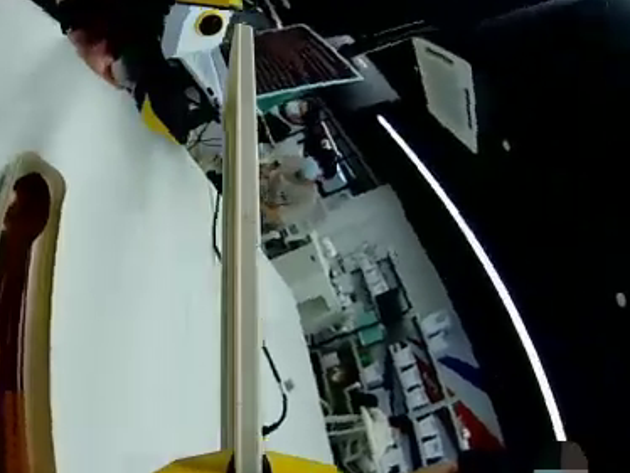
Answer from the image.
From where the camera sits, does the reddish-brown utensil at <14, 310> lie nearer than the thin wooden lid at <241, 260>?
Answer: No.
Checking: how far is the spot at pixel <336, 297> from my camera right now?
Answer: 145.9 inches.
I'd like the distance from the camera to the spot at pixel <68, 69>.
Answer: 13.1 inches.
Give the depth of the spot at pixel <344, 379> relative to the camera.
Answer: 173.4 inches.
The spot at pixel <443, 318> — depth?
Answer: 190.4 inches.
